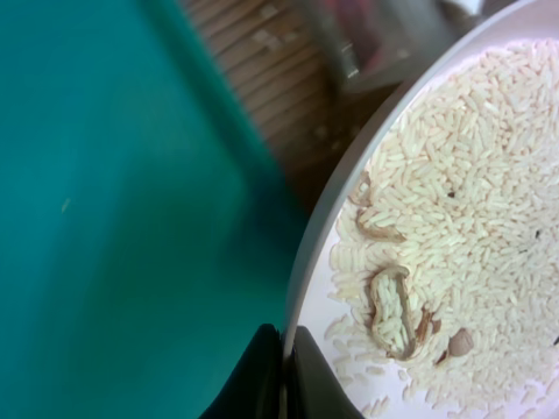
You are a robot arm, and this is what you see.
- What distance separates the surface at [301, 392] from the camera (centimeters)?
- About 6.2 centimeters
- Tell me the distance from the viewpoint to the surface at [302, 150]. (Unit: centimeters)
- About 21.8 centimeters
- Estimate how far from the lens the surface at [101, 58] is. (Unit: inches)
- About 7.2 inches
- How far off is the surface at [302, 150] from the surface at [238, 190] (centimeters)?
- About 4.4 centimeters
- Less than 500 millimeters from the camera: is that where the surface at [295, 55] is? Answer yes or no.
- Yes
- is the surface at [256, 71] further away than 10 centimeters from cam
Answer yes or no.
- Yes
